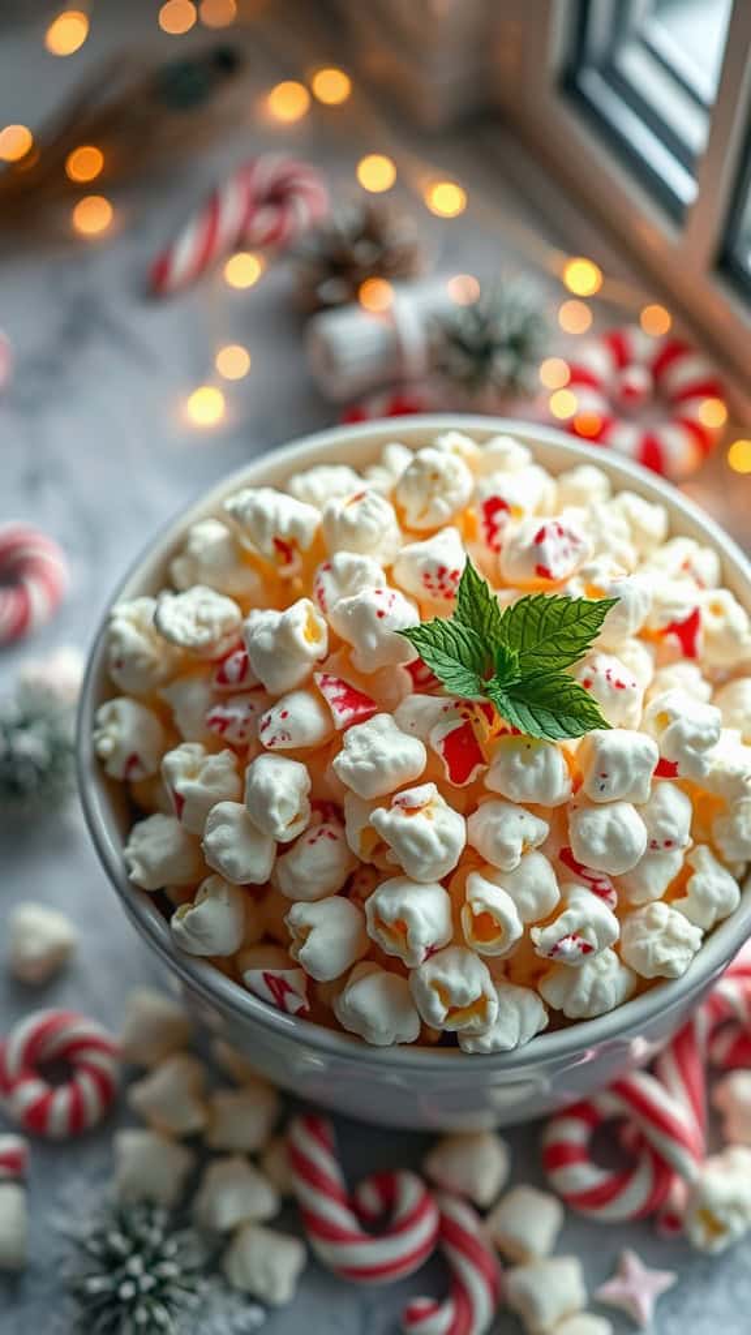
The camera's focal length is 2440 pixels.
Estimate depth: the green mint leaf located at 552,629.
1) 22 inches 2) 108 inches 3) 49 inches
1)
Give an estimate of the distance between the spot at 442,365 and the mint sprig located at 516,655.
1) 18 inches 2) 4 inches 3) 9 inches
3)
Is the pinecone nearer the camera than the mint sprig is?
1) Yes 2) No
2)
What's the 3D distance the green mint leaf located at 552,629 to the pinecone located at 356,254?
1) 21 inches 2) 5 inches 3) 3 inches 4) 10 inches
4)
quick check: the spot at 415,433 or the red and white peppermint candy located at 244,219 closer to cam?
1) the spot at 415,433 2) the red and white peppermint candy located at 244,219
1)
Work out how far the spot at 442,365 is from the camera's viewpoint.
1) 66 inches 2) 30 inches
2)
